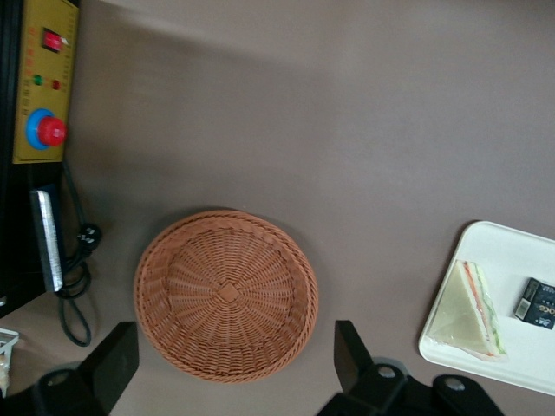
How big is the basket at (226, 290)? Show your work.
Real span ≈ 28.6 cm
Edge pixels: (134, 296), (316, 296)
Span in pixels = 316 − 134 = 182 px
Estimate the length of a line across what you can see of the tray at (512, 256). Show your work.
Real span ≈ 26.8 cm
Edge pixels: (484, 375), (524, 232)
Span in pixels = √((524 − 484)² + (375 − 232)²) = 148 px
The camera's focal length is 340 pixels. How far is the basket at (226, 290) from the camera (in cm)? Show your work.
Depth = focal length × real span ÷ span in pixels = 340 × 28.6 ÷ 182 = 53.4 cm
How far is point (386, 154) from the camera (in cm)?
53.3
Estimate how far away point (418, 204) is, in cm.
54.8
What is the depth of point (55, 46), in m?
0.464
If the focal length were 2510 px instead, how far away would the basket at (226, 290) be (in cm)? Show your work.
Depth = focal length × real span ÷ span in pixels = 2510 × 28.6 ÷ 182 = 394.4 cm
